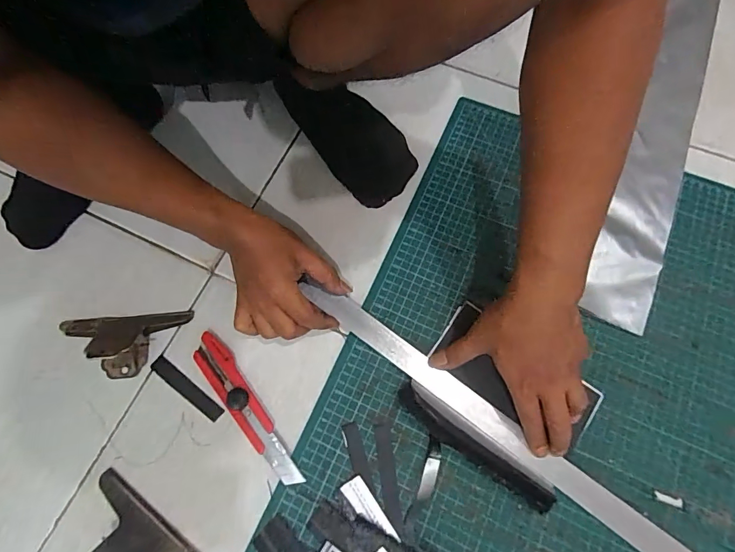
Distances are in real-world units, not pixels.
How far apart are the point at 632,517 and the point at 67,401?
1.841 feet

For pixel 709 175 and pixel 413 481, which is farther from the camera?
pixel 709 175

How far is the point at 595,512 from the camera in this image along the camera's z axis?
403 millimetres

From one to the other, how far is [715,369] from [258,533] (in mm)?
489

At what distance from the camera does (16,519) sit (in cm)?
39.1

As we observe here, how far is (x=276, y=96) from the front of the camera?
1.817 ft

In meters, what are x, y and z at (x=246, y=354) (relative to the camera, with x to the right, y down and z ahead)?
(-0.130, 0.084, 0.449)

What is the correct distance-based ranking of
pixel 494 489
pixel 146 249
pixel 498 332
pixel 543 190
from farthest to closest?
pixel 146 249 > pixel 494 489 > pixel 498 332 > pixel 543 190

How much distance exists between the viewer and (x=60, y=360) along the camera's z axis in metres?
0.441

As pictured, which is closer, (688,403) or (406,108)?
(688,403)

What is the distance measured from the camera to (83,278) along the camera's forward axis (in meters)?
0.478

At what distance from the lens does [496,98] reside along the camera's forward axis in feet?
1.888

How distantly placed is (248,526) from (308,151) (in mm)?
415

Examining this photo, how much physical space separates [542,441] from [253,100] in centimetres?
52.7

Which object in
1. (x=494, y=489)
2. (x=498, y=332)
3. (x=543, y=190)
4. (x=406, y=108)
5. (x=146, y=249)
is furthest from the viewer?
(x=406, y=108)

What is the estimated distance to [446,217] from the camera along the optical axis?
1.640 ft

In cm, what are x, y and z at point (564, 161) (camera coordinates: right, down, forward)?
(13.9, -8.1, 29.6)

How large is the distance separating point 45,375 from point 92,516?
0.150 m

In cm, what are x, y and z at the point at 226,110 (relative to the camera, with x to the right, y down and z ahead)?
(-18.9, -22.3, 54.6)

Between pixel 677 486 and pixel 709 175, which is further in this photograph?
pixel 709 175

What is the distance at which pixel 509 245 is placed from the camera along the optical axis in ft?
1.610

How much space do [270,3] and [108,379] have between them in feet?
1.292

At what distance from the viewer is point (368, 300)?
0.465 m
